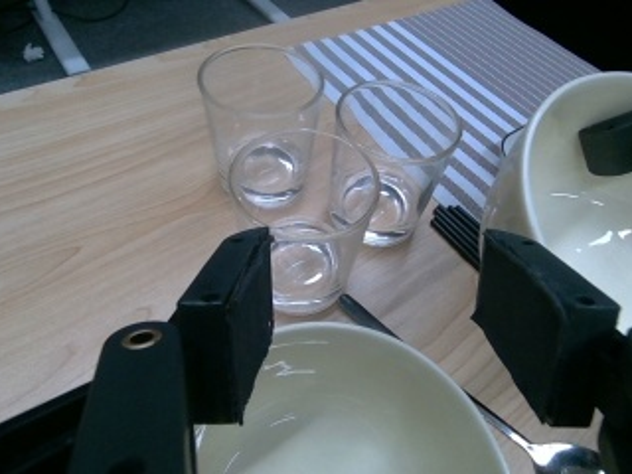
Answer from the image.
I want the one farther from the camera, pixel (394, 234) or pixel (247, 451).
pixel (394, 234)

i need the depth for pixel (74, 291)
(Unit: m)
0.256

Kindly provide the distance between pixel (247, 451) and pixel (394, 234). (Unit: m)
0.163

